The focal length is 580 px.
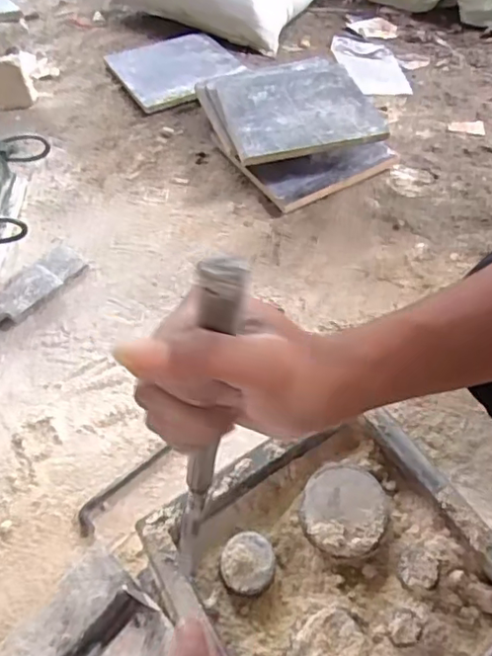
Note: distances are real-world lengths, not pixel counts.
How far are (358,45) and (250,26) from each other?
0.253m

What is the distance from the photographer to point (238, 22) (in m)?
1.184

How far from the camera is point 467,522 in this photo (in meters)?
0.504

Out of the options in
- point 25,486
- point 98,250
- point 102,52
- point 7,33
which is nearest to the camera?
point 25,486

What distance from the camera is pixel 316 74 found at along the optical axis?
3.237ft

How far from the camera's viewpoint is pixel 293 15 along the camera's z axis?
130.3cm

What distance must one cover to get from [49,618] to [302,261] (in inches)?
20.22

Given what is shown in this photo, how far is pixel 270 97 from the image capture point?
0.962m

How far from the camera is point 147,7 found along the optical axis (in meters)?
1.288

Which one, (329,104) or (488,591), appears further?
(329,104)

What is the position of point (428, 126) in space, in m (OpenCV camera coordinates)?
(0.353, -0.389, 1.061)

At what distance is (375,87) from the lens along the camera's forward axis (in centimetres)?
114.6

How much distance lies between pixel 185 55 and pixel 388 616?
1070 mm

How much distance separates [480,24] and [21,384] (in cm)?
128.0

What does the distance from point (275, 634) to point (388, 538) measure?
119mm

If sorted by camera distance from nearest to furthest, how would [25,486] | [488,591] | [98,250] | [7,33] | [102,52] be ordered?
1. [488,591]
2. [25,486]
3. [98,250]
4. [7,33]
5. [102,52]

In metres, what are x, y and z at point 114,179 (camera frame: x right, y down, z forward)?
(-0.222, -0.256, 0.986)

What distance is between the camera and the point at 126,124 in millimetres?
1079

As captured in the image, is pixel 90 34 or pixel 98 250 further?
pixel 90 34

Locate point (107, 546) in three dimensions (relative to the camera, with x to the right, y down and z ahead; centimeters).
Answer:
(-13.7, 21.4, 64.4)

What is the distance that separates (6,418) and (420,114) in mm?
885

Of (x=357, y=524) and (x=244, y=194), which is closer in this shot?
(x=357, y=524)

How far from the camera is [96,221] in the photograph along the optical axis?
2.996 feet
